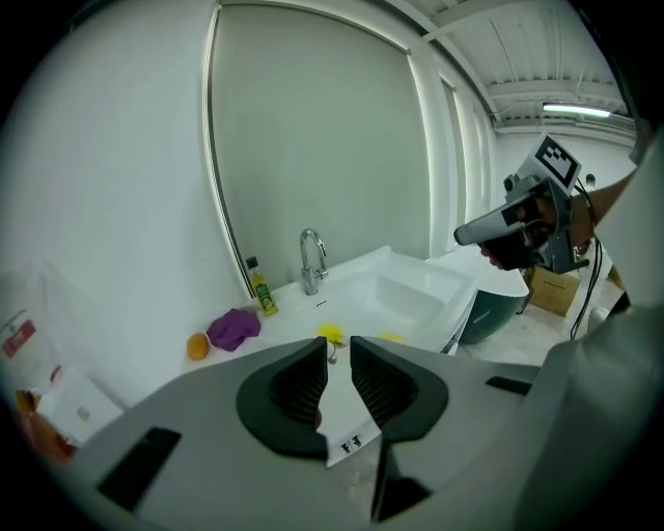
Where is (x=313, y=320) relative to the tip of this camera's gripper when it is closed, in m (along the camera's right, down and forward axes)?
(-0.078, 0.158, 0.437)

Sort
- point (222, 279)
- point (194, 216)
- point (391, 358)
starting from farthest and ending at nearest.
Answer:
1. point (222, 279)
2. point (194, 216)
3. point (391, 358)

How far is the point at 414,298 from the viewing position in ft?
1.793

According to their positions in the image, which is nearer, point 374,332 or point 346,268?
point 374,332

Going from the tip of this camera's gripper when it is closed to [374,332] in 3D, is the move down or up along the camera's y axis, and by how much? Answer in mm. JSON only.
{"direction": "down", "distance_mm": 206}

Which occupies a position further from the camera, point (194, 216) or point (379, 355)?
point (194, 216)

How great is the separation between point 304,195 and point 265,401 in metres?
0.775

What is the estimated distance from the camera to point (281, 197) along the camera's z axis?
26.03 inches

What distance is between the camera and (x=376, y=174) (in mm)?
897

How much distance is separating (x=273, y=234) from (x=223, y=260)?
0.268m

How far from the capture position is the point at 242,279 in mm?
510

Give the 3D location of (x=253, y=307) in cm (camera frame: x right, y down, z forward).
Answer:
(-28.7, 16.1, 52.0)

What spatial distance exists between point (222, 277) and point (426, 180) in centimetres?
163.8

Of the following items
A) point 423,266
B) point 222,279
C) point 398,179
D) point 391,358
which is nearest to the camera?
point 391,358

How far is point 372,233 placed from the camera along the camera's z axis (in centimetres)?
99.7

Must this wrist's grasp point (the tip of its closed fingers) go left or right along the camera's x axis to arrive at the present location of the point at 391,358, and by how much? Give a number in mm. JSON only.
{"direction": "right", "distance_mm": 21}

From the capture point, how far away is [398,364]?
0.062 metres

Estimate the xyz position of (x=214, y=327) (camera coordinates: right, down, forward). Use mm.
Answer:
(-398, 216, 431)

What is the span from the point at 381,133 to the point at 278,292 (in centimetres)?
113.9

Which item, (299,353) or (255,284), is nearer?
(299,353)

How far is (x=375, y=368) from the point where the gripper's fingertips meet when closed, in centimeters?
4.0

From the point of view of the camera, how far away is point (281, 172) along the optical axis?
630 millimetres

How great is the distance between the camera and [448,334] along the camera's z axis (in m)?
0.359

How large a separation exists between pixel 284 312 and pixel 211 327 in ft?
0.873

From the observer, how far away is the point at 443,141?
101.2 centimetres

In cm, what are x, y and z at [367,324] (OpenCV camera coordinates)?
(13.6, 24.2, 58.8)

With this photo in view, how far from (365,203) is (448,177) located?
94.9 cm
